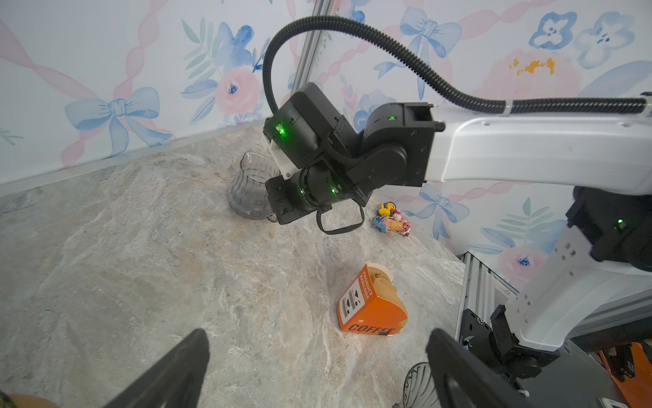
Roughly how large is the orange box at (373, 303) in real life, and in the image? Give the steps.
True span ≈ 12.5 cm
Edges: (371, 334), (376, 263)
Span in the image = √((376 - 371)² + (334 - 263)²) = 71 px
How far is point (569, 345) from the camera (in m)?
0.608
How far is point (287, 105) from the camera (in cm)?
22.9
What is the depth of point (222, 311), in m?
0.350
